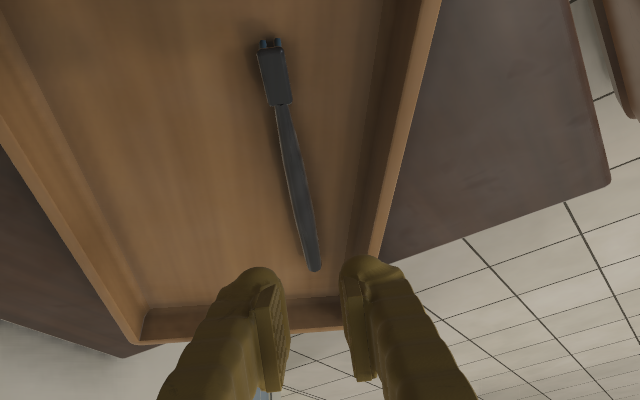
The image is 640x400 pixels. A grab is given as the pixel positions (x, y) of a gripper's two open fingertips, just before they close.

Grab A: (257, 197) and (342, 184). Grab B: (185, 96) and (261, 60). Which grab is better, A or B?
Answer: A

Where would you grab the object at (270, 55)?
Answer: [[265, 179], [328, 169]]

